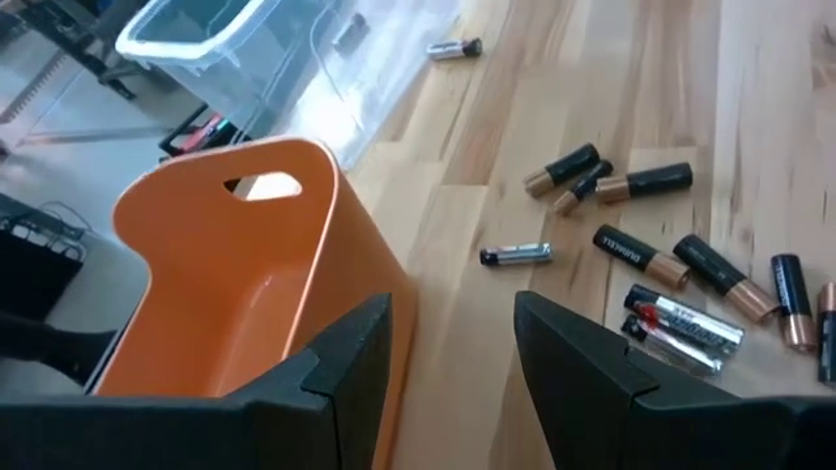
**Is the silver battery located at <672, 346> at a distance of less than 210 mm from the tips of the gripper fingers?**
yep

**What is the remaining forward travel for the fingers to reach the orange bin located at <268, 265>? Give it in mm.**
208 mm

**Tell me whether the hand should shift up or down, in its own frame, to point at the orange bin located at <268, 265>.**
down

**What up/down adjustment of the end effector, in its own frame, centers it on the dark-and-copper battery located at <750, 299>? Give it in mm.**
37 mm down

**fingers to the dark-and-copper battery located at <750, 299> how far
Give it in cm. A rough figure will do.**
17 cm

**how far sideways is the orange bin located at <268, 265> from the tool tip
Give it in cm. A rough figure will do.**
13 cm left

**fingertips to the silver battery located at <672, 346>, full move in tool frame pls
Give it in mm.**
110 mm right, 62 mm down, 76 mm forward

